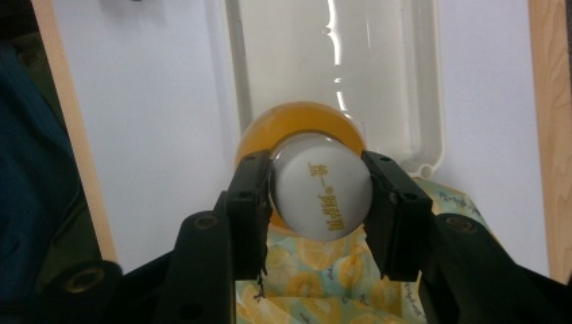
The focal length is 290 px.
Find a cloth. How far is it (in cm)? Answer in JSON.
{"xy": [324, 286], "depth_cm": 32.4}
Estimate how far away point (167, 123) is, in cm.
29.6
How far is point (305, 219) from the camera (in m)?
0.090
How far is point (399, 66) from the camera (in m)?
0.316
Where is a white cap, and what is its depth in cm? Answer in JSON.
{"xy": [320, 192], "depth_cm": 9.0}
